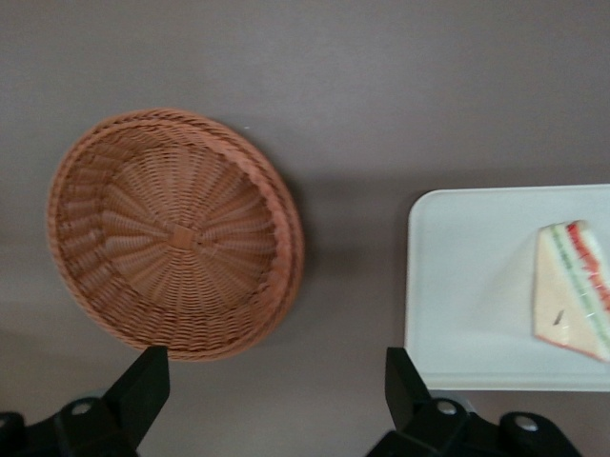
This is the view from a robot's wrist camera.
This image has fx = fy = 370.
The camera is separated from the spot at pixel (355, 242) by 0.445 m.
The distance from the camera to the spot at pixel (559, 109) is 0.386 m.
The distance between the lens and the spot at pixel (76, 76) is 0.417 m.
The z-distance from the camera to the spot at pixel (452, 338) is 0.469 m.
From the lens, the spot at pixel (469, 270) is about 0.442 m away.
